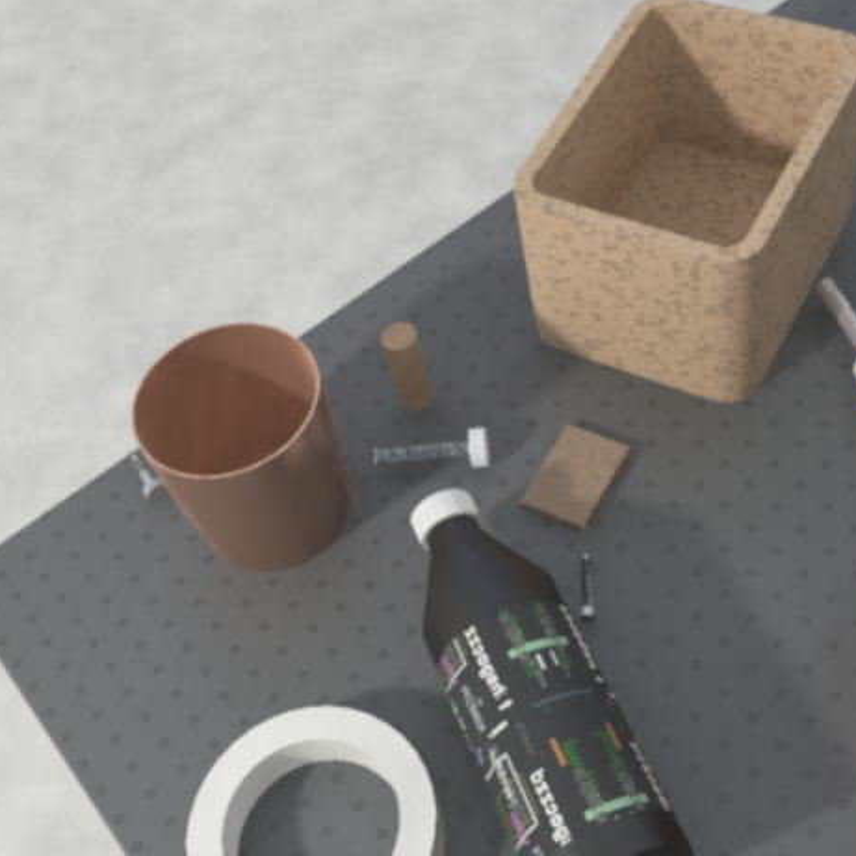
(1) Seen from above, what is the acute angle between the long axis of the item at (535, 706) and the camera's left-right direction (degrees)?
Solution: 69°
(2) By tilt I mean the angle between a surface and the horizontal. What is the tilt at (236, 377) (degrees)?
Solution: 87°
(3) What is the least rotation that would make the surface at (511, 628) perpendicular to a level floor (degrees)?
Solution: 85°
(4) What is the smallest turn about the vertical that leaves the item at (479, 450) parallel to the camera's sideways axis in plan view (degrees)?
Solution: 0°
